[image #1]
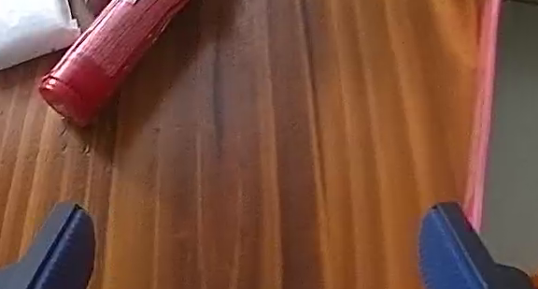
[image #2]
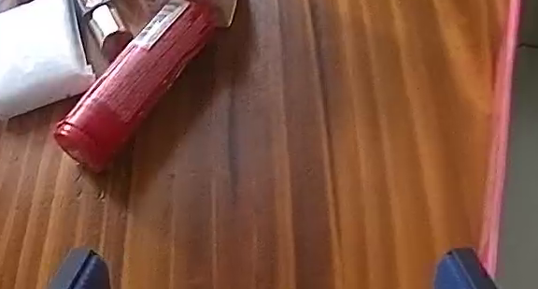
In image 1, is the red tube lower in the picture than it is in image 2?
no
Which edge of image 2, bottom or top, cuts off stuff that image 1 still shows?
bottom
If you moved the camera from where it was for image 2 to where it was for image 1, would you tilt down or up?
down
